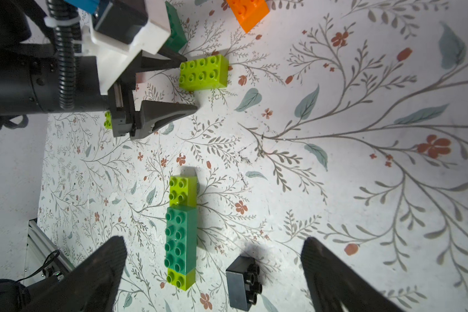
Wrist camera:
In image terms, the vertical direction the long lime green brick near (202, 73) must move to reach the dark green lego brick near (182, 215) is down.
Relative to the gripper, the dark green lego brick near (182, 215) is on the left.
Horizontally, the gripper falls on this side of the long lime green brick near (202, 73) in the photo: right
